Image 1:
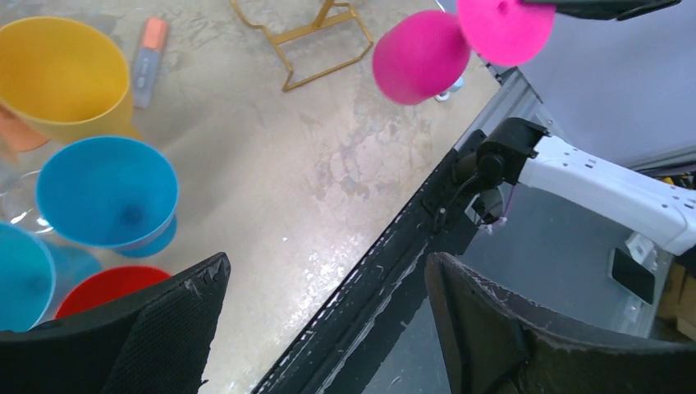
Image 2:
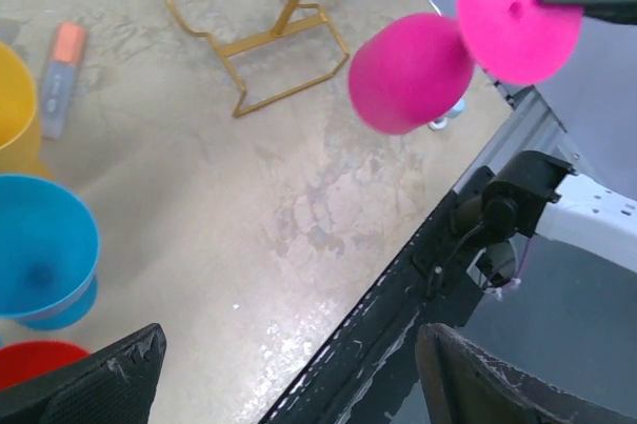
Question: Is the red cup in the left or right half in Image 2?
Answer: Left.

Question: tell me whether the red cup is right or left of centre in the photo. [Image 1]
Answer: Left.

